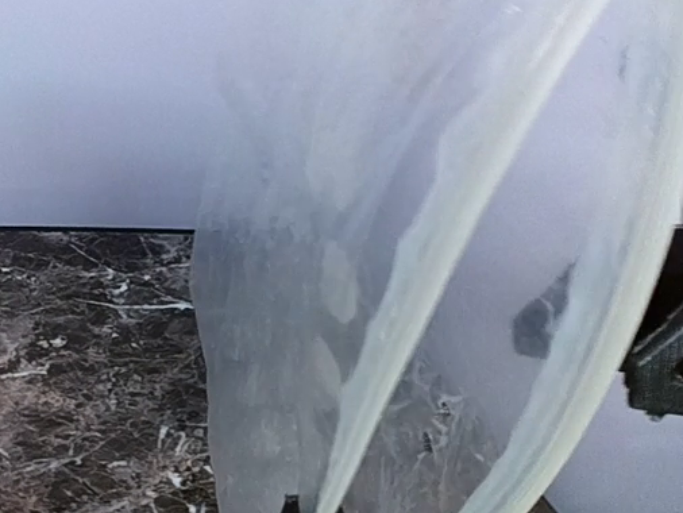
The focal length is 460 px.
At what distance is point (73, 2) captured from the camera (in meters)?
0.354

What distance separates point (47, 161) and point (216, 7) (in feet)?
0.843

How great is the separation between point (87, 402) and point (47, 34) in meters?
0.355

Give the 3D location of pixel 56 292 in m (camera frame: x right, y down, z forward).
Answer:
(-0.283, 0.035, 0.399)

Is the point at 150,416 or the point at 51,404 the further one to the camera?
the point at 150,416

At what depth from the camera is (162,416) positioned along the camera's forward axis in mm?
355

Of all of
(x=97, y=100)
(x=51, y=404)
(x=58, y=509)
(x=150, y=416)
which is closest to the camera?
(x=58, y=509)

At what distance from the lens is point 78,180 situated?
47.9cm

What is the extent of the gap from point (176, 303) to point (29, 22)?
0.336 m

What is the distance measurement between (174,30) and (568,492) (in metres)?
0.761

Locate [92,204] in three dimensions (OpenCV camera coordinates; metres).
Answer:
(-0.304, -0.066, 0.509)

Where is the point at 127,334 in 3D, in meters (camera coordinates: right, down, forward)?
(-0.204, 0.074, 0.407)

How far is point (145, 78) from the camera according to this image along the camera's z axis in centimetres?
45.6

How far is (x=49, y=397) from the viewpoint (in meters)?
0.309

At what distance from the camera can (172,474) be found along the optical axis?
0.316m

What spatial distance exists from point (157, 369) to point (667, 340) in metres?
0.397

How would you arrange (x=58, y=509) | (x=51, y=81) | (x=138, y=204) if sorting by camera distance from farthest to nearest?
(x=138, y=204) > (x=51, y=81) > (x=58, y=509)

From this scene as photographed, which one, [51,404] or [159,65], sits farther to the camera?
[159,65]

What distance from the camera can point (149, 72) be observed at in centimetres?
45.4

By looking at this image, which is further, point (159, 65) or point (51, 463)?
point (159, 65)

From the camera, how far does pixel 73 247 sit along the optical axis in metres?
0.461

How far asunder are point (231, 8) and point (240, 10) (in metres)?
0.012

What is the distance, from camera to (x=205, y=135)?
552mm
